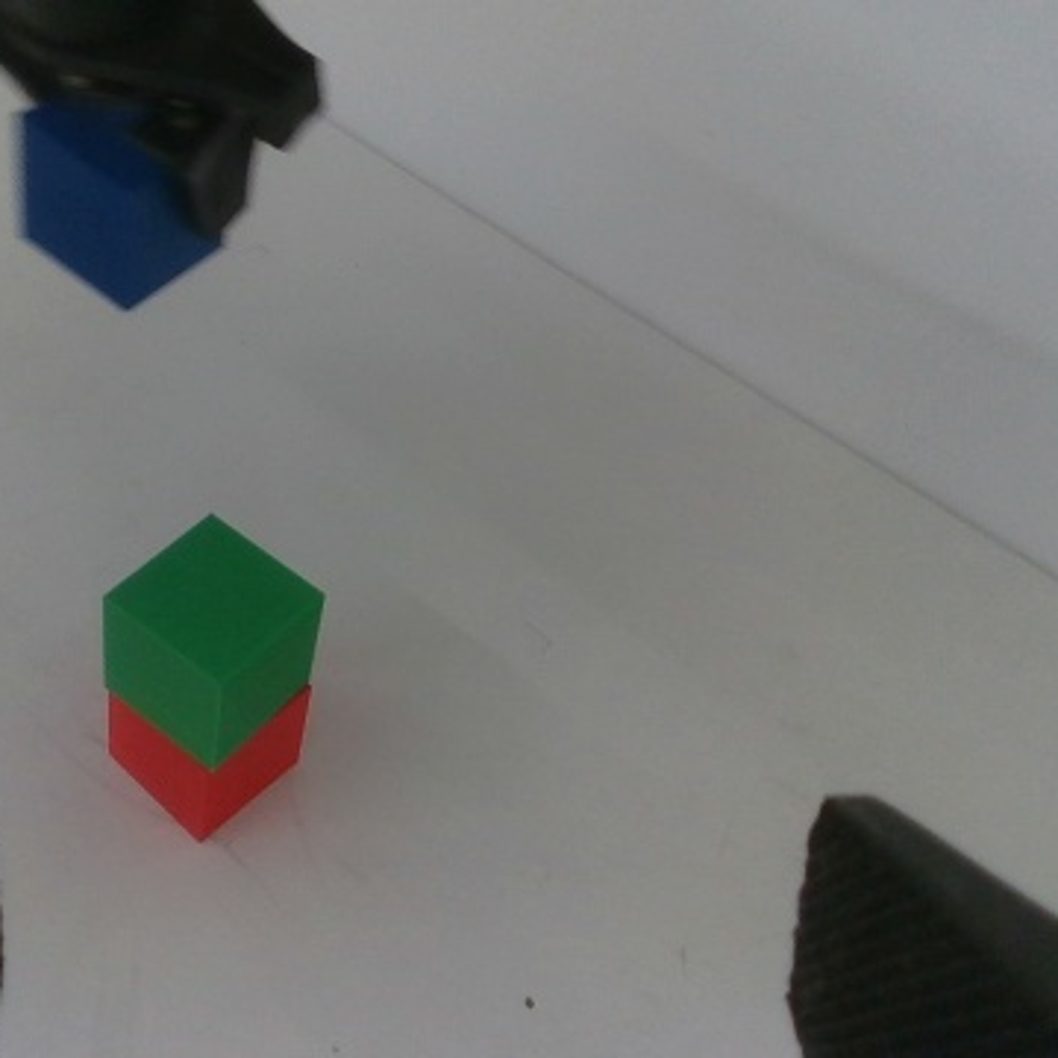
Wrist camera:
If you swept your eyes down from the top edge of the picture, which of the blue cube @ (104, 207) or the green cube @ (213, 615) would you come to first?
the blue cube
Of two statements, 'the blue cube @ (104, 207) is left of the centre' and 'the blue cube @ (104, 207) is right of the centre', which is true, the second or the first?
the first
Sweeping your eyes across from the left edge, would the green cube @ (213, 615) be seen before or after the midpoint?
before
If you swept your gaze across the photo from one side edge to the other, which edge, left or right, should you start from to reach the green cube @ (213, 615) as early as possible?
left
